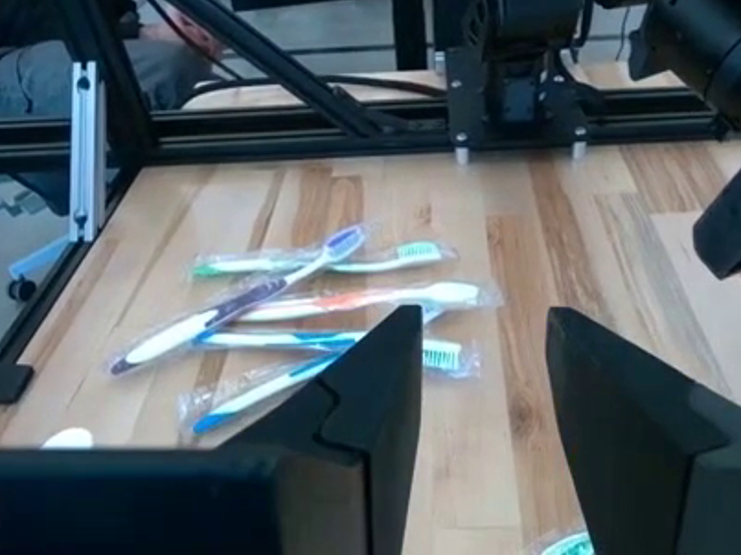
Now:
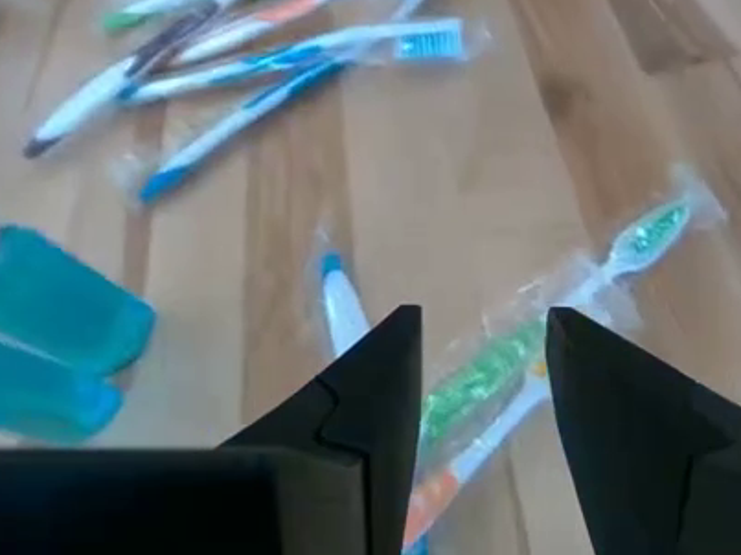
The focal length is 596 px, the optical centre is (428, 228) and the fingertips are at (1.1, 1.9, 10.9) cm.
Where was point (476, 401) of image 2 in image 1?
out of view
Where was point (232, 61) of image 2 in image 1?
[287, 332]
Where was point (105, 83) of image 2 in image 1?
[189, 327]
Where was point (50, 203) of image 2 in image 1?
[120, 414]
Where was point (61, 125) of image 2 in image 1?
[147, 354]
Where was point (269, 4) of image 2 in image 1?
[323, 292]
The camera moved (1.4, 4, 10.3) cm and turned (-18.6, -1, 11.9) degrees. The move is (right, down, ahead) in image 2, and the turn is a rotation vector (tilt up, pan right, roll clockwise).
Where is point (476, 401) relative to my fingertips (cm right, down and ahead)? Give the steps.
In image 1: out of view, so can't triangulate
Depth by eye: about 19.5 cm
Right of the camera = (x - centre x) * depth / focal length = (476 - 428) * 19.5 / 596 = 1.6 cm
Down from the camera = (y - centre y) * depth / focal length = (401 - 228) * 19.5 / 596 = 5.7 cm
Offset = (right, down, depth) - fingertips = (1.6, 5.7, 19.5) - (1.1, 1.9, 10.9) = (0.5, 3.8, 8.6) cm
Would the fingertips close on that exact spot? no
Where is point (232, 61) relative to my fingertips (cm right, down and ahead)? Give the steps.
In image 1: (287, 332)
Lens distortion: small
Without the rotation = (287, 332) rotated by (18.6, 1, -11.9) degrees = (304, 164)
Disparity in y = 164 - 61 = 103 px
Pixels from centre = 164 - 228 = -64 px
Depth = (focal length * move down - pixels from centre * move ahead) / disparity = (596 * 4 - (-64) * 10.3) / 103 = (2384 - (-659.2)) / 103 = 3043.2 / 103 = 29.5 cm
Right of the camera = (x - centre x) * depth / focal length = (232 - 428) * 29.5 / 596 = -9.7 cm
Down from the camera = (y - centre y) * depth / focal length = (61 - 228) * 29.5 / 596 = -8.3 cm
Offset = (right, down, depth) - fingertips = (-9.7, -8.3, 29.5) - (1.1, 1.9, 10.9) = (-10.8, -10.2, 18.6) cm
Would the fingertips close on that exact spot? no
